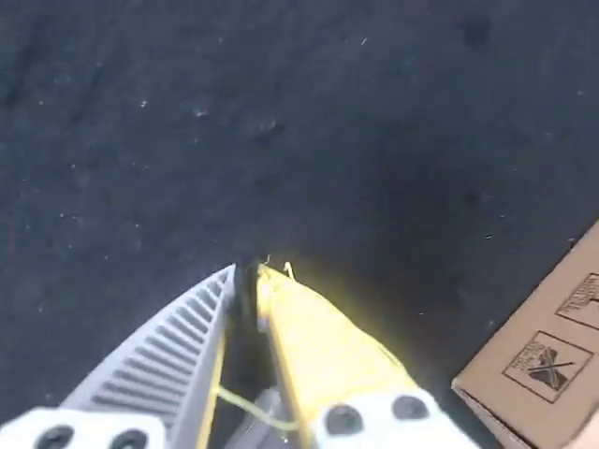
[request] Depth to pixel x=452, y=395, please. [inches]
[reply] That's 7 inches.
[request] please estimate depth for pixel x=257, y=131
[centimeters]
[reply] Depth: 14 centimeters.
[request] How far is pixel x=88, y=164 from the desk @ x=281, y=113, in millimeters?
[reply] roughly 64 millimeters
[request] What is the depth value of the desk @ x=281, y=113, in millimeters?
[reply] Close to 146 millimeters.
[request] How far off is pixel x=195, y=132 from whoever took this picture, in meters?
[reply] I'd estimate 0.14 meters.
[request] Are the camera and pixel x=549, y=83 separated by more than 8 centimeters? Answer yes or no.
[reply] yes
